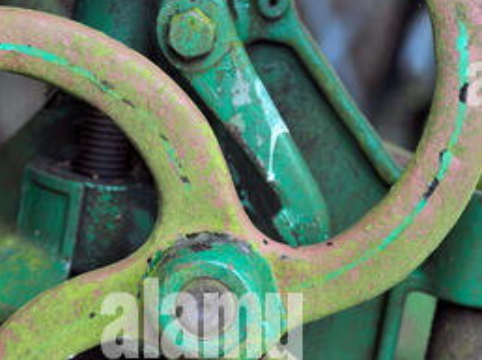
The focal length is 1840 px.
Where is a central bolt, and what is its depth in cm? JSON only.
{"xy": [206, 308], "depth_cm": 103.9}
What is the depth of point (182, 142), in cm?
103.6
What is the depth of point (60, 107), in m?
1.244
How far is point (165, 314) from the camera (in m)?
1.044
